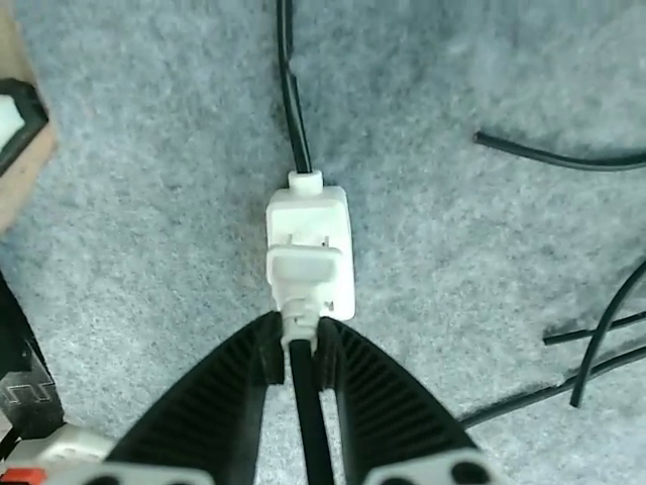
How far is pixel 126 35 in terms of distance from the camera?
5.70 inches

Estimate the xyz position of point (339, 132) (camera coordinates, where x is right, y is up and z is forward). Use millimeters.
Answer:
(2, 38, 157)

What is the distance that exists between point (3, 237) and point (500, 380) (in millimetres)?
219

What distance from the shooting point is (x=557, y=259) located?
177 millimetres

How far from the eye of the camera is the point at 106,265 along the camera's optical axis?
0.612 feet

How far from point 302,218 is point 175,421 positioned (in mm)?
82

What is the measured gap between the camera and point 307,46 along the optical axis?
14.5cm

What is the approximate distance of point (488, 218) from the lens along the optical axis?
6.72 inches

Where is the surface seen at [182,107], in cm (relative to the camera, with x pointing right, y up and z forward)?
(-5.2, 4.6, 15.5)

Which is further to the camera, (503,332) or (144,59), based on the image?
(503,332)

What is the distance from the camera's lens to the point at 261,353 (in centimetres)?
11.0

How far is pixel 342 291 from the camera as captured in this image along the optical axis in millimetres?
166

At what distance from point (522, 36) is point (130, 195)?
0.14 meters

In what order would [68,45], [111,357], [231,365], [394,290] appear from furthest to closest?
[111,357] > [394,290] > [68,45] > [231,365]

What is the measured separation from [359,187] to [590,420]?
163mm

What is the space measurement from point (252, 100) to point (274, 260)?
0.06 metres

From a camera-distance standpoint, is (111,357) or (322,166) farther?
(111,357)

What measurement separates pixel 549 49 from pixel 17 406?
0.28 meters

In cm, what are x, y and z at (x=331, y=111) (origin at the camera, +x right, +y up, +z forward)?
(-0.1, 4.4, 15.4)

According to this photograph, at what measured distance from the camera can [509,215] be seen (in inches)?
6.69

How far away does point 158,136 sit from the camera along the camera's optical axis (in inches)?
6.28

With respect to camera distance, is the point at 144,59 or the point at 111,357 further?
the point at 111,357

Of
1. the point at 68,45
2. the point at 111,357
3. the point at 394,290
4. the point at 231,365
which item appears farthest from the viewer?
the point at 111,357
